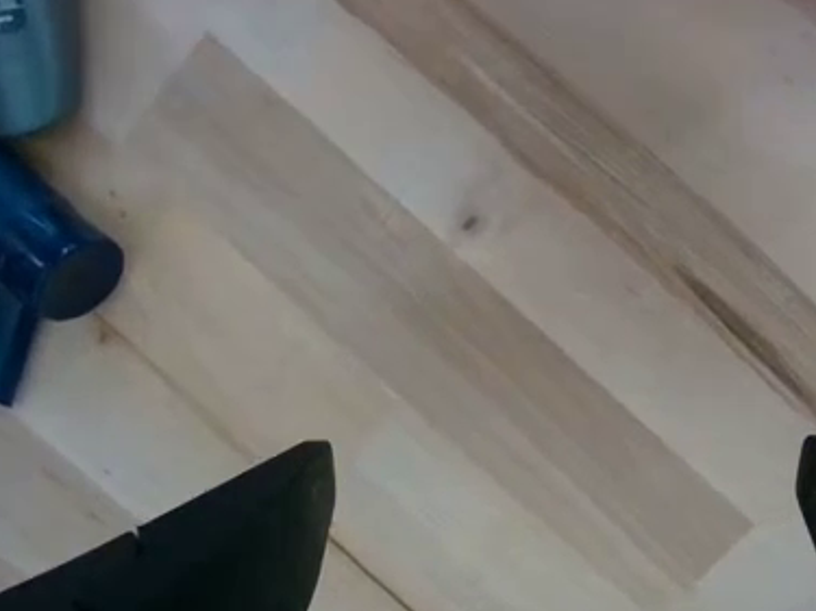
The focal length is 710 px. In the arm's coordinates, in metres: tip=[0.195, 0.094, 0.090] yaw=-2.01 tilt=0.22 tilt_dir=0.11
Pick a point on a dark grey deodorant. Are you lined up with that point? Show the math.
Dark grey deodorant: pixel (1, 14)
Where the gripper would land: (593, 366)
Offset right in the image ≈ -0.152 m
Offset up in the image ≈ 0.094 m
Image right, in the arm's axes = (cos(yaw), sin(yaw)) = (cos(-2.01), sin(-2.01)) = (-0.425, -0.905)
Image up, in the arm's axes = (-sin(yaw), cos(yaw)) = (0.905, -0.425)
Move = offset right * image right + offset up * image up = -0.152 * (-0.425, -0.905) + 0.094 * (0.905, -0.425) = (0.150, 0.098) m
Target = tip + move = (0.195, 0.094) + (0.150, 0.098) = (0.345, 0.192) m
Distance to move = sqrt(0.150^2 + 0.098^2) = 0.179 m
Lined up (within 0.02 m)? 0.179 >= 0.02, so no
